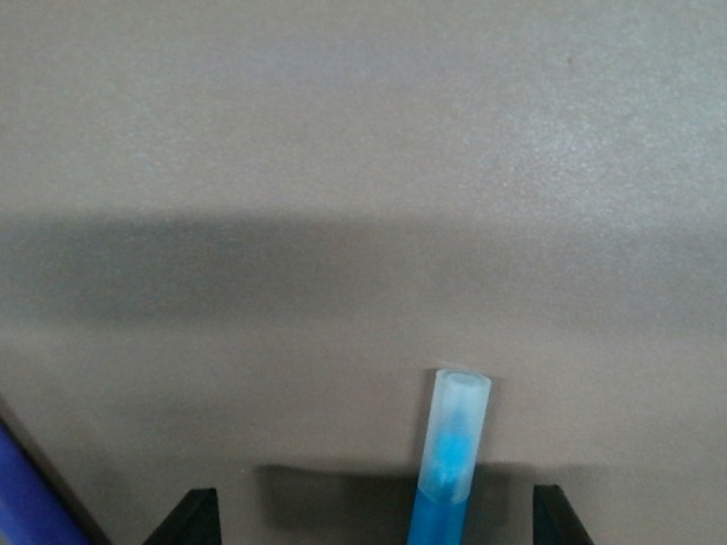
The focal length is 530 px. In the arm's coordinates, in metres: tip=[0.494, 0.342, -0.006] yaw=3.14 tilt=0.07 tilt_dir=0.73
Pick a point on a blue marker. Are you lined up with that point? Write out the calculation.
Blue marker: pixel (445, 519)
Spot straight below the gripper: (377, 496)
Error right in the image ~ 0.021 m
Error up in the image ~ 0.000 m
Image right, in the arm's axes = (cos(yaw), sin(yaw)) = (cos(3.14), sin(3.14)) = (-1.000, 0.002)
Image up, in the arm's axes = (-sin(yaw), cos(yaw)) = (-0.002, -1.000)
Move = error right * image right + error up * image up = 0.021 * (-1.000, 0.002) + 0.000 * (-0.002, -1.000) = (-0.021, 0.000) m
Target = tip + move = (0.494, 0.342) + (-0.021, 0.000) = (0.473, 0.342) m
Distance to move = sqrt((-0.021)**2 + 0.000**2) = 0.021 m
Lined up (within 0.02 m)? 0.021 >= 0.02, so no
